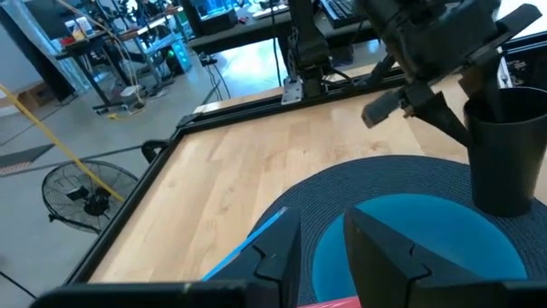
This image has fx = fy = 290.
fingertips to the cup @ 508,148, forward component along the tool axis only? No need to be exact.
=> around 17 centimeters
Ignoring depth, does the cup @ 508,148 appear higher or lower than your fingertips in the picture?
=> higher
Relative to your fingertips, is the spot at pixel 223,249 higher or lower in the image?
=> lower
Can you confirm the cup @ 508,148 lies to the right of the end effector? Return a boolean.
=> true
